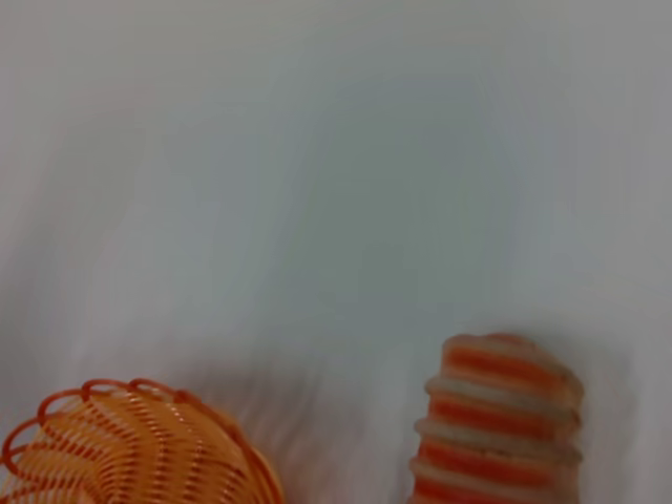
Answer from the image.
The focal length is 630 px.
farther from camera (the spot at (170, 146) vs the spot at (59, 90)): spot at (59, 90)
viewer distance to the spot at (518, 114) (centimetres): 30.7
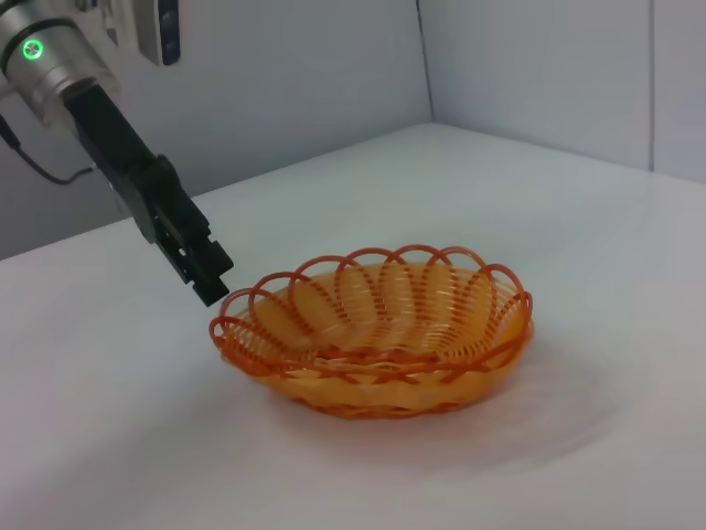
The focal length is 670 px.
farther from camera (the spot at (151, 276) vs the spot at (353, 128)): spot at (353, 128)
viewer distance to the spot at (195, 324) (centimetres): 39.4
